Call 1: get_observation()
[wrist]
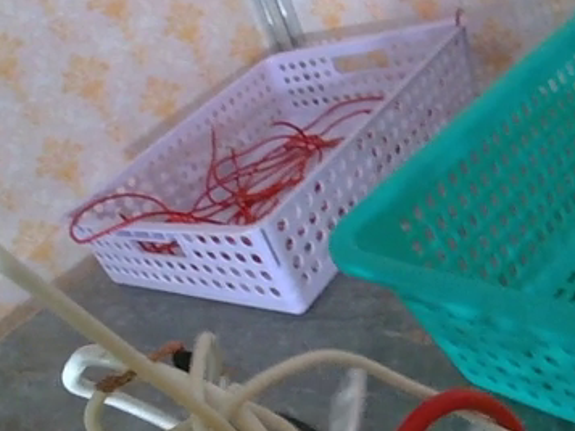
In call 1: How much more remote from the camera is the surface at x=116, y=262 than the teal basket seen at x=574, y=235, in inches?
6.2 inches
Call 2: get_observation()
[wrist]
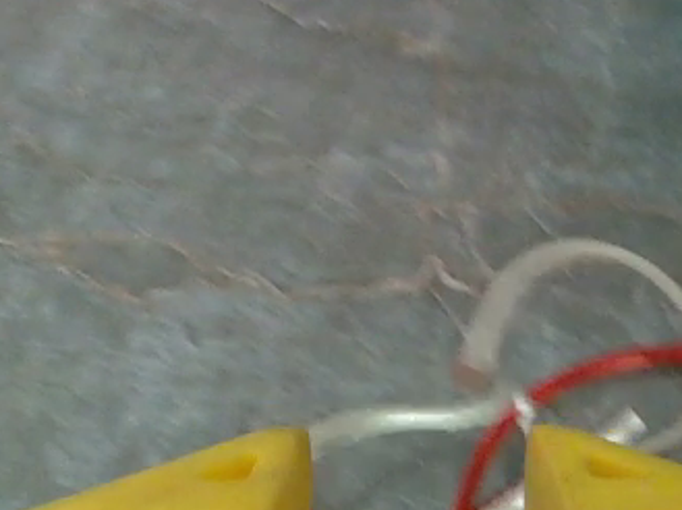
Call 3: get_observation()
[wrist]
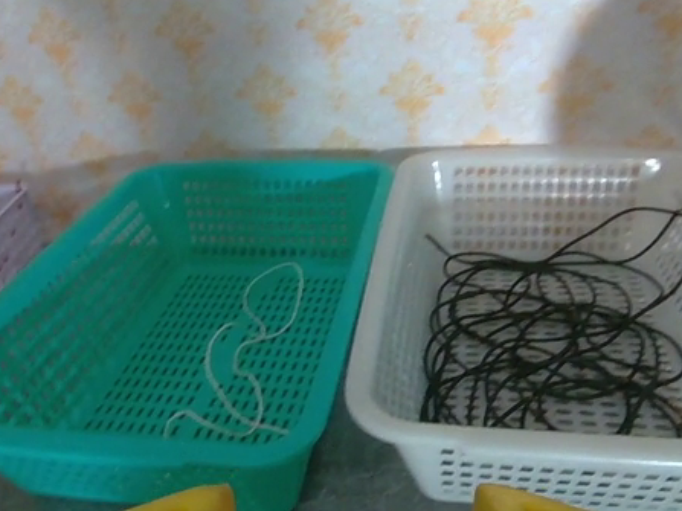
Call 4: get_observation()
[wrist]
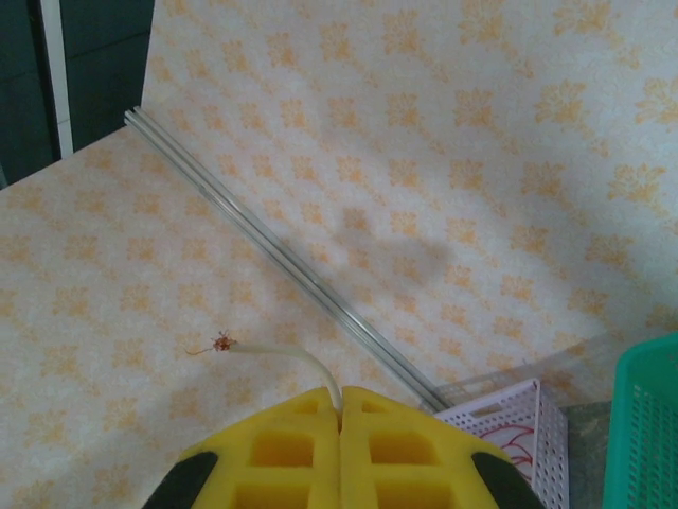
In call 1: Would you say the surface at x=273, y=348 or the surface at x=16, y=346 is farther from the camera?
The surface at x=16, y=346
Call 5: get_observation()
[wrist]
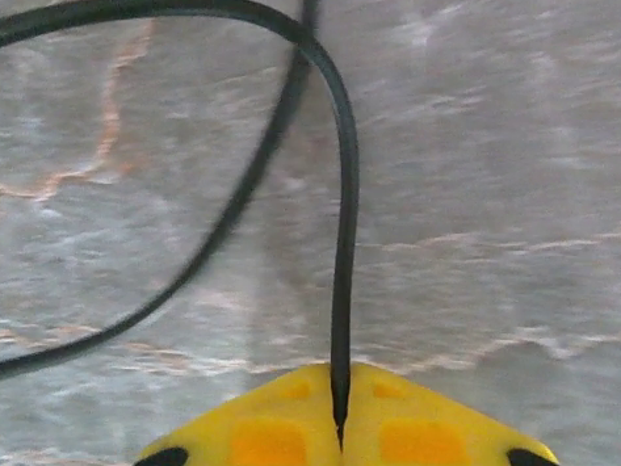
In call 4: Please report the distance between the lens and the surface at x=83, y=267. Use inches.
27.4 inches
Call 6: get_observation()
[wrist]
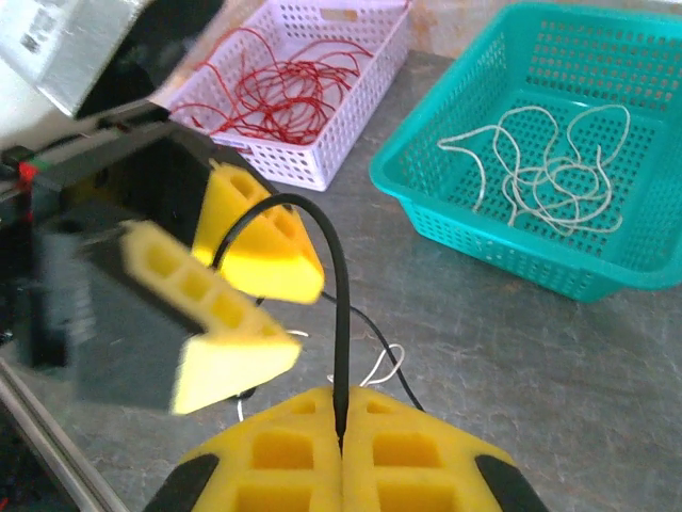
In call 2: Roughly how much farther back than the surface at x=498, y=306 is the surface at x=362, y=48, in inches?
2.1 inches
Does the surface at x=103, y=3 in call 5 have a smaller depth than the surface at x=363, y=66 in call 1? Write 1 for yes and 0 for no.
1
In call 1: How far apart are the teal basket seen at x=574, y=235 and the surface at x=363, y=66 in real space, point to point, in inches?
13.6 inches
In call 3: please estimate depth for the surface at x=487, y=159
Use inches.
21.7 inches
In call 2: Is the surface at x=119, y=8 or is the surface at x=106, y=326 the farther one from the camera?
The surface at x=119, y=8
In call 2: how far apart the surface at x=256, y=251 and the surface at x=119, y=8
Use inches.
5.3 inches
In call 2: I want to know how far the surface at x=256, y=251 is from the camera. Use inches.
8.1 inches
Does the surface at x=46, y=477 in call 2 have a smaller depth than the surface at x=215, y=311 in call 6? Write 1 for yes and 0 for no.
0
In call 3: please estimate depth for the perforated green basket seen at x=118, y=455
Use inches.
11.4 inches
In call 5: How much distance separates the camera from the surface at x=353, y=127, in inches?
3.6 inches
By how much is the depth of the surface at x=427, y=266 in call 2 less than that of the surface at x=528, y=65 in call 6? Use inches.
14.5 inches
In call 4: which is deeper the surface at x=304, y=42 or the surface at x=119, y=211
The surface at x=119, y=211
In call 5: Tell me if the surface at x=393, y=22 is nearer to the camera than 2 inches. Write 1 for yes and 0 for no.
0
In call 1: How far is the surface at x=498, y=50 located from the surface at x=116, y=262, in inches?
16.4 inches
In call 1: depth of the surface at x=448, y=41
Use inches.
21.7 inches
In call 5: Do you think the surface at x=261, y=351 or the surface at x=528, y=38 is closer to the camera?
The surface at x=528, y=38
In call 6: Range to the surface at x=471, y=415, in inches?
13.9 inches
